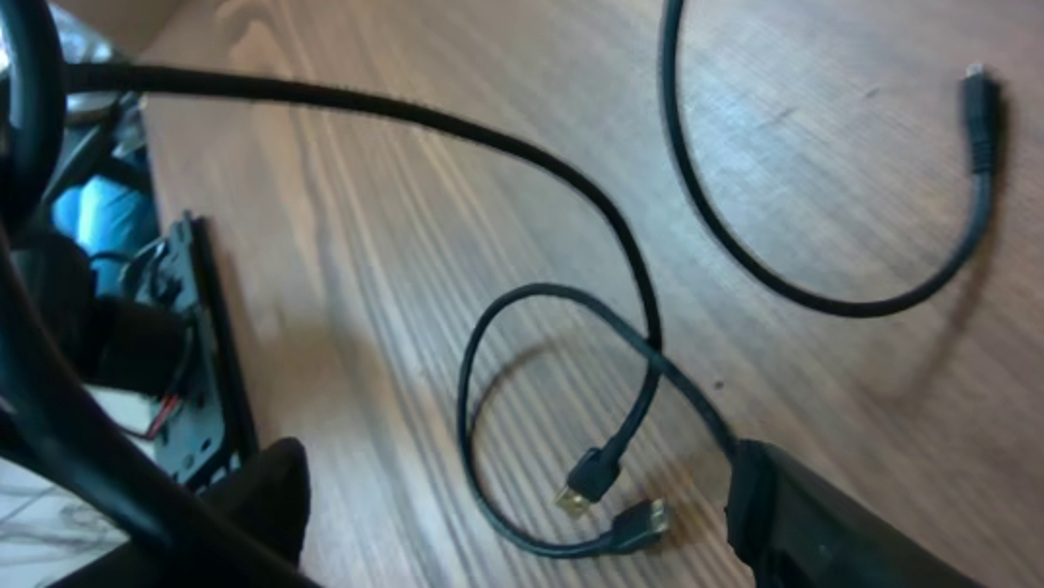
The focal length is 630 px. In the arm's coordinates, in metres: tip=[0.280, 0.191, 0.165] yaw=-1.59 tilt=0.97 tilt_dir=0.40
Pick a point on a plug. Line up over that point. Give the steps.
Plug: pixel (596, 472)
Going straight down, the gripper lands at: (772, 506)
Offset right in the picture ≈ -0.069 m
Offset up in the picture ≈ 0.014 m
Picture right, in the arm's axes = (cos(yaw), sin(yaw)) = (cos(-1.59), sin(-1.59)) = (-0.019, -1.000)
Picture up, in the arm's axes = (-sin(yaw), cos(yaw)) = (1.000, -0.019)
Move = offset right · picture right + offset up · picture up = -0.069 · (-0.019, -1.000) + 0.014 · (1.000, -0.019) = (0.015, 0.069) m
Goal = tip + move = (0.280, 0.191) + (0.015, 0.069) = (0.295, 0.260) m
Distance to move = √(0.015² + 0.069²) = 0.071 m
Already lined up (within 0.02 m)? 0.071 ≥ 0.02, so no
